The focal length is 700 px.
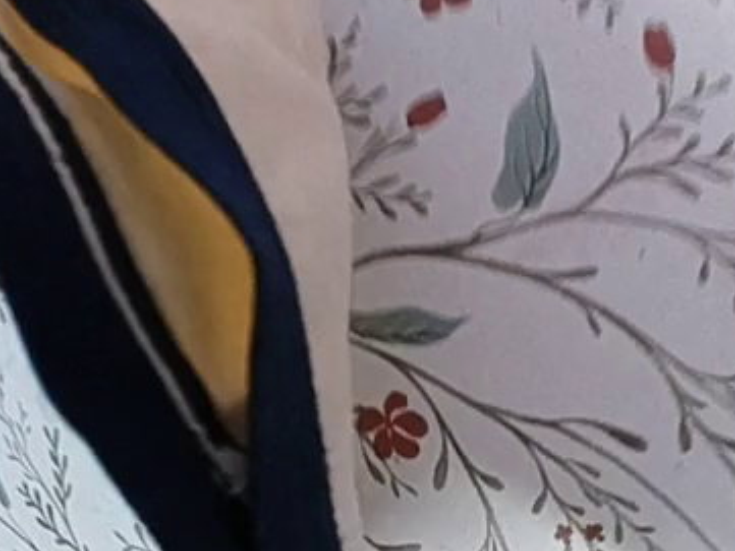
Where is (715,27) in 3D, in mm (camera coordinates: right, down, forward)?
(65, -47, 114)

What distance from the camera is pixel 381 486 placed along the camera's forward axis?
146 millimetres

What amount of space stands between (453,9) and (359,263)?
5.8cm

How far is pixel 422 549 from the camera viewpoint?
0.141m

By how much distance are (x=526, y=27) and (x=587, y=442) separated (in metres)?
0.081

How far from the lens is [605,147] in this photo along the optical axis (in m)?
0.125

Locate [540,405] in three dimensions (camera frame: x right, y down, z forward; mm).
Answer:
(34, 24, 130)

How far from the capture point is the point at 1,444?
216 millimetres

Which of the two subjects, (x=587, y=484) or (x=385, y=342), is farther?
(x=385, y=342)

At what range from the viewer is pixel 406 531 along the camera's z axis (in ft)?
0.468

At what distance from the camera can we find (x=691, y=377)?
0.383ft

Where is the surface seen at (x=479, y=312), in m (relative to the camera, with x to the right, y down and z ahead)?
(0.022, 0.007, 0.136)

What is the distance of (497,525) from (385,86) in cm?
9.5

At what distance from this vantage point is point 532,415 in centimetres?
13.1

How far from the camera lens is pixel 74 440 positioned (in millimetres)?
194

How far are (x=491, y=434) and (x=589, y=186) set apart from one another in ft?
0.170

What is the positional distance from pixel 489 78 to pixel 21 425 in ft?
0.597

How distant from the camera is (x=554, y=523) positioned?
12.8 centimetres

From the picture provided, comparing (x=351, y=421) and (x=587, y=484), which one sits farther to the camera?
(x=351, y=421)

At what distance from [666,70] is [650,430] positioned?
66mm
